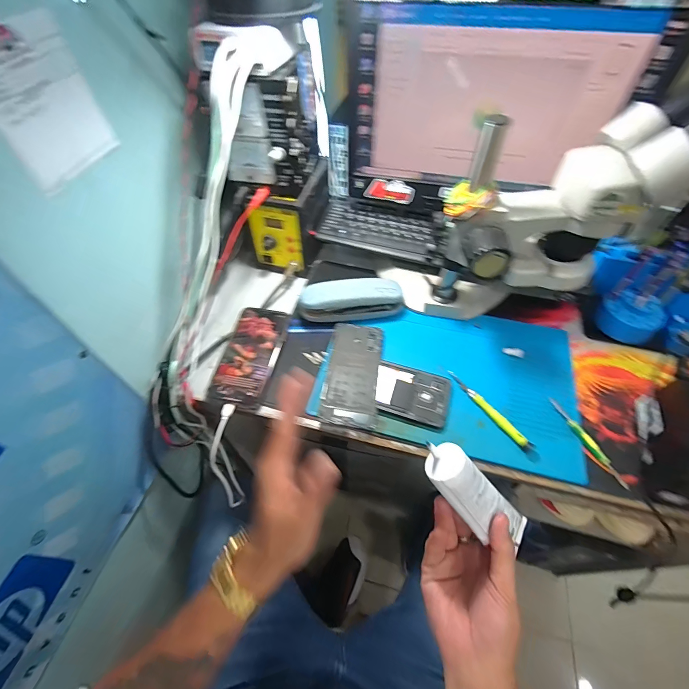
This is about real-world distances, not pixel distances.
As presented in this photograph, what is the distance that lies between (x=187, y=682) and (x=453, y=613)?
0.243 metres

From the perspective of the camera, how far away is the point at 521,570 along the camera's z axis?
93.0cm

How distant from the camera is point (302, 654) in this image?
1.361ft

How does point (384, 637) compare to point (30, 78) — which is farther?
point (384, 637)

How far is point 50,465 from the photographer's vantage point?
36.4cm

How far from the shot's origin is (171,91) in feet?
1.349

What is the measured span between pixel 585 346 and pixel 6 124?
2.248 ft

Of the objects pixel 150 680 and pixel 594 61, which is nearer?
pixel 150 680

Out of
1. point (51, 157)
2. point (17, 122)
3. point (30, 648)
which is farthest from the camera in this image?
point (30, 648)

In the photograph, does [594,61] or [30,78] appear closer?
[30,78]

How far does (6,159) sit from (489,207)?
44.8cm

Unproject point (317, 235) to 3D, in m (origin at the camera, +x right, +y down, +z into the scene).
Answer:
(-0.045, -0.181, 0.576)

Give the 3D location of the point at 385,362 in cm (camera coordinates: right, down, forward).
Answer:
(5.8, 2.5, 48.8)

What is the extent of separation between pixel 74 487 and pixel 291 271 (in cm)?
40.4

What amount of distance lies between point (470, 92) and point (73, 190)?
467 millimetres

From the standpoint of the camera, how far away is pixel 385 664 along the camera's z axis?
0.416m

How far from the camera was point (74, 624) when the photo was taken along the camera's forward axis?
0.423 m

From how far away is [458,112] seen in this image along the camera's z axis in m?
0.461

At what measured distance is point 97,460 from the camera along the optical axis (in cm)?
41.9

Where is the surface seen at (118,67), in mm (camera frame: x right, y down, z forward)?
(-227, -277, 346)

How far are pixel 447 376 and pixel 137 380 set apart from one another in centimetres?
41.5

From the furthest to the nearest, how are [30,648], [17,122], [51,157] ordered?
[30,648], [51,157], [17,122]

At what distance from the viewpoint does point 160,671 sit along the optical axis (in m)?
0.304
